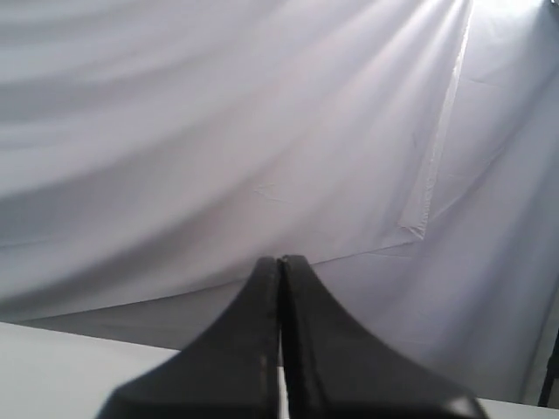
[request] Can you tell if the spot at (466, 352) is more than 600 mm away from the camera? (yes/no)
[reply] Yes
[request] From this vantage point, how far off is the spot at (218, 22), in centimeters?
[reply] Roughly 90.3 cm
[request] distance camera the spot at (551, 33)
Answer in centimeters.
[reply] Roughly 110.1 cm
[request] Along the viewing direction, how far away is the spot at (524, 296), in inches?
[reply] Roughly 47.2 in
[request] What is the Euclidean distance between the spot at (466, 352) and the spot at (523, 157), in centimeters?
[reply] Roughly 54.3 cm
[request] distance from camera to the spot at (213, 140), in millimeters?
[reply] Roughly 949 mm
